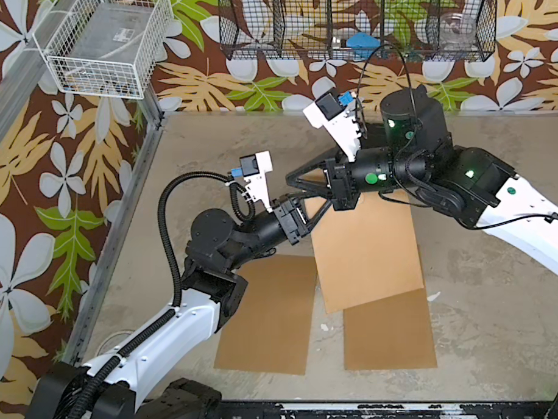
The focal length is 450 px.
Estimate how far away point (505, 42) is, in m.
1.09
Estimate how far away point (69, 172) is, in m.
0.89
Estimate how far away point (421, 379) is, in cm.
81.3
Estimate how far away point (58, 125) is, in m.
0.86
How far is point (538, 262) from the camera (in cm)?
49.6
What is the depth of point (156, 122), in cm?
125.5
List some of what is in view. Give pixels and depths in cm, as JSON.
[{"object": "black wire basket", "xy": [300, 11], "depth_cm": 101.8}, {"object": "blue item in basket", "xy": [365, 46], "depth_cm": 95.5}]
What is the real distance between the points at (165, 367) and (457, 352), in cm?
54.7
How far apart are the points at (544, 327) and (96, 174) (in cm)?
99.4
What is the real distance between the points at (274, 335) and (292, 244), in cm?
32.1
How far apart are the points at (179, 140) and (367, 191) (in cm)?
77.7
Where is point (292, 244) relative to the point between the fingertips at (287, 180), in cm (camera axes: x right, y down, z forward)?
0.5, 9.3, 2.6
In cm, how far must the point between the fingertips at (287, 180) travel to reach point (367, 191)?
12.0
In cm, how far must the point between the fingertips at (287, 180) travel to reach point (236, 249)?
12.0
